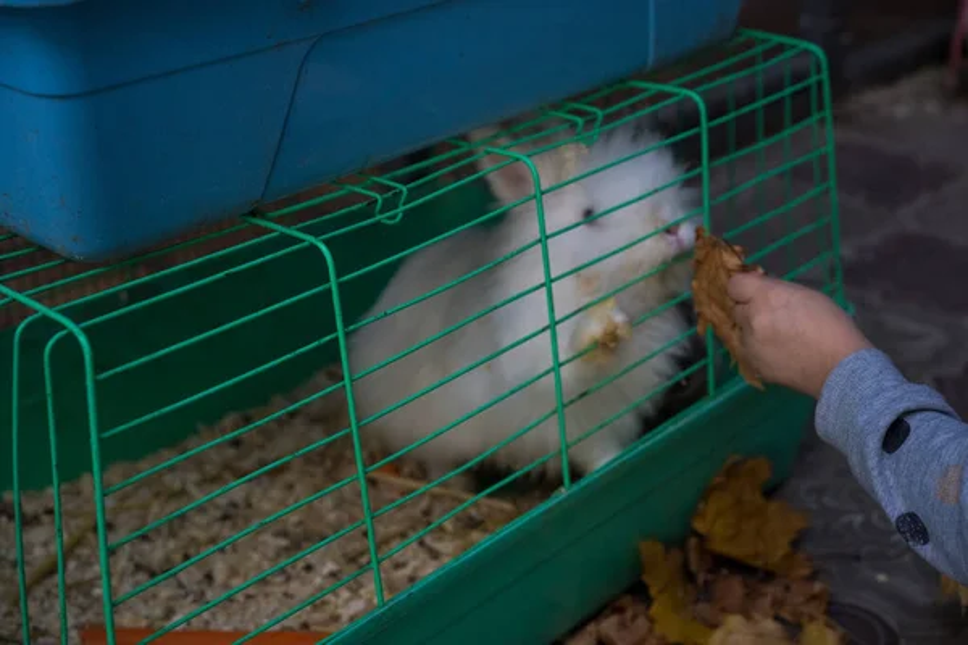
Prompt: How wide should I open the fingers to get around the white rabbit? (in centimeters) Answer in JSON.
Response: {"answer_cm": 20}

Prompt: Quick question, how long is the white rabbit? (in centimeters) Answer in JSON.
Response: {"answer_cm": 29}

